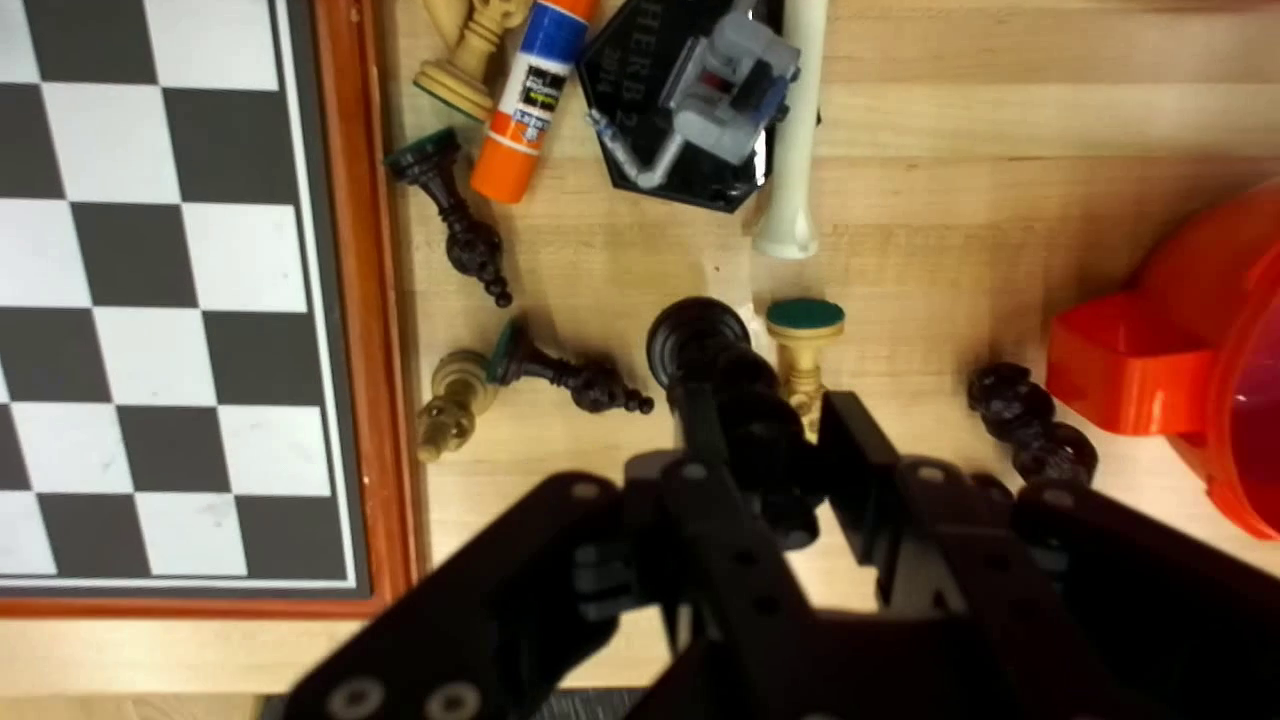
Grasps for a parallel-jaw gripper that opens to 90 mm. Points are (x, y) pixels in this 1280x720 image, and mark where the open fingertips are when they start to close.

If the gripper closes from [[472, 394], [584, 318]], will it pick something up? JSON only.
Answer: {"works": false, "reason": "blocked"}

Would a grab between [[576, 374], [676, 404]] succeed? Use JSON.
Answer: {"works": false, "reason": "finger_hits_object"}

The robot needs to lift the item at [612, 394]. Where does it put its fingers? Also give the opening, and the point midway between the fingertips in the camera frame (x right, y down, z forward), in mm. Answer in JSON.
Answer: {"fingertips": [[559, 417], [595, 331]], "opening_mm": 41, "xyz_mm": [-26, 6, 300]}

